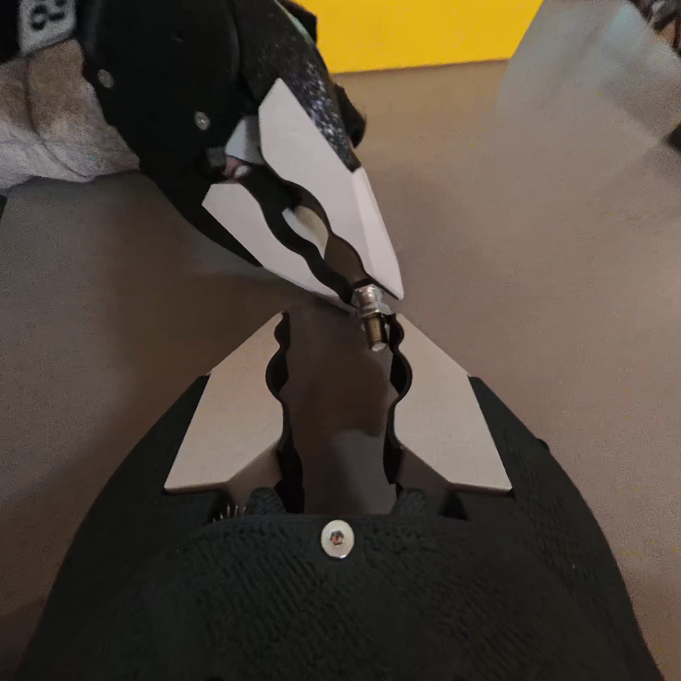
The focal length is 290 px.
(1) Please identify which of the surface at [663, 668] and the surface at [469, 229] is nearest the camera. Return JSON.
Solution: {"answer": "surface at [663, 668]"}
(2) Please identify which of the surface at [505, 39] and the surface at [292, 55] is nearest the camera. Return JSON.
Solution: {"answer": "surface at [292, 55]"}
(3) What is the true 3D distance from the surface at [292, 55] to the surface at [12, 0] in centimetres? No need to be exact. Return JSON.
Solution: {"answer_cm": 7}
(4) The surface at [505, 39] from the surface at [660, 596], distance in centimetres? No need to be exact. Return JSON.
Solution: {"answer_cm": 40}
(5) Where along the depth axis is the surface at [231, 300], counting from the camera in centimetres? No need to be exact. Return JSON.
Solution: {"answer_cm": 17}
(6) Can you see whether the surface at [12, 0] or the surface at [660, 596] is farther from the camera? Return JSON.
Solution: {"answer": "surface at [660, 596]"}
